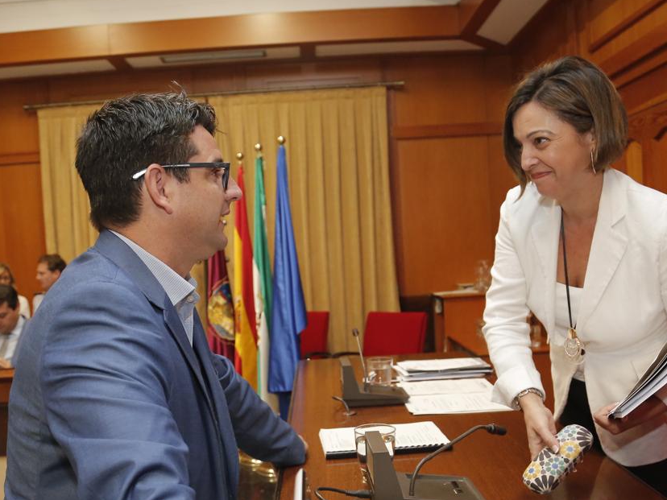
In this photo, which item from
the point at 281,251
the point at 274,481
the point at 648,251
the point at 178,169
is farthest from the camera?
the point at 281,251

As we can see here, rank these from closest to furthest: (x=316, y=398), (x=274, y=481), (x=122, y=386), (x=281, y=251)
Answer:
(x=122, y=386) → (x=316, y=398) → (x=274, y=481) → (x=281, y=251)

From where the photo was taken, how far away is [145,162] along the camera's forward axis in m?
1.22

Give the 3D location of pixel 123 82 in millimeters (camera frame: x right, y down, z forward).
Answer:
(-1950, -1557, 6127)

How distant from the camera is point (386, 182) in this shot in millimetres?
5985

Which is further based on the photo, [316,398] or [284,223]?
[284,223]

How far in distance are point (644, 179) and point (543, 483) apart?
127 inches

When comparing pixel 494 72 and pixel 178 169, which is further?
pixel 494 72

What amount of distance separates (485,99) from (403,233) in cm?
144

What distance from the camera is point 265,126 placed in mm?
5978

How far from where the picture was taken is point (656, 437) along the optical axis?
5.01 feet

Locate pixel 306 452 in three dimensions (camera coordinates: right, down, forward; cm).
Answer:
(-6, 47, 153)

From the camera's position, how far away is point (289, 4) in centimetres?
540

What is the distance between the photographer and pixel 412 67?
19.9ft

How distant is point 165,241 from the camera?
123cm

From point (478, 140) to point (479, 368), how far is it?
4022mm

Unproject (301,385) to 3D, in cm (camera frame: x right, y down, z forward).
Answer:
(-12, 51, 246)

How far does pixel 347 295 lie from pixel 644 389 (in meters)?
4.81

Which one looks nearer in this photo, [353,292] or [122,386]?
[122,386]

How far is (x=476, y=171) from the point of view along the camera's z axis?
6.14 m

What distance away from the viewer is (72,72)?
19.9 feet

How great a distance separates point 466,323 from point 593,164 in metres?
3.94

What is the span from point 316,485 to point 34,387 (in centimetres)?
58
